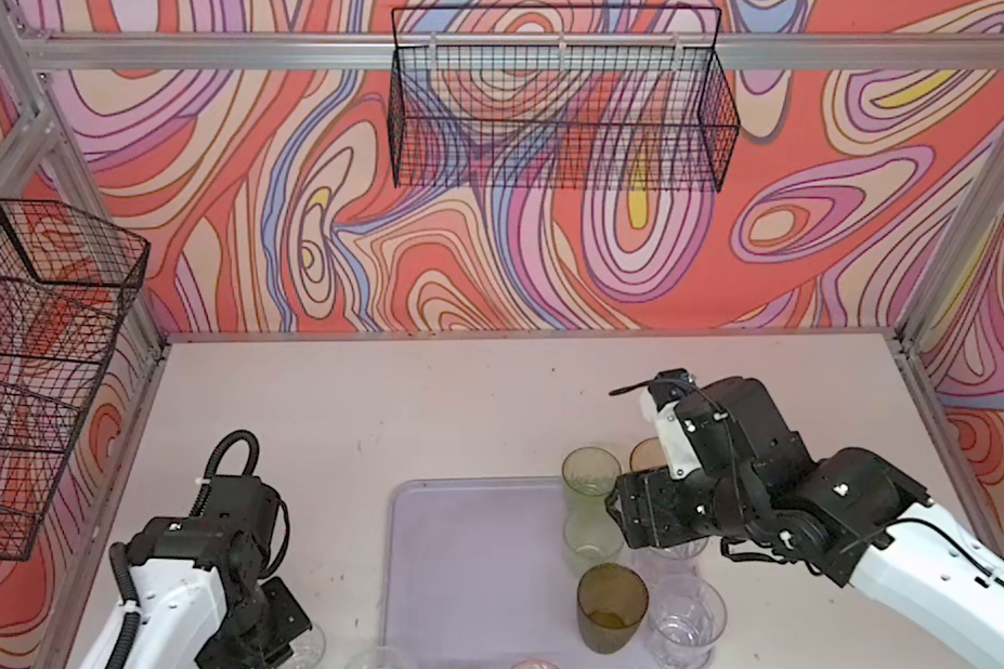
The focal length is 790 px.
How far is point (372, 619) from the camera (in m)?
0.94
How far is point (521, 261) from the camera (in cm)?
117.5
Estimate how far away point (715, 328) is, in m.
1.27
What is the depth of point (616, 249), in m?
1.16
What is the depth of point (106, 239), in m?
0.86
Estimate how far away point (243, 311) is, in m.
1.24
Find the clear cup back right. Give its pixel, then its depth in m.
(663, 562), 0.967 m
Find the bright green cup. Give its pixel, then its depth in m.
(592, 471), 0.979 m
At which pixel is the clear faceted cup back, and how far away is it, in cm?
(689, 622), 92.2 cm
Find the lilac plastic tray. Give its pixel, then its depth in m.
(477, 573), 0.963 m
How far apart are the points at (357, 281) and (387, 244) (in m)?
0.08
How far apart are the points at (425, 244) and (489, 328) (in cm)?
19.0
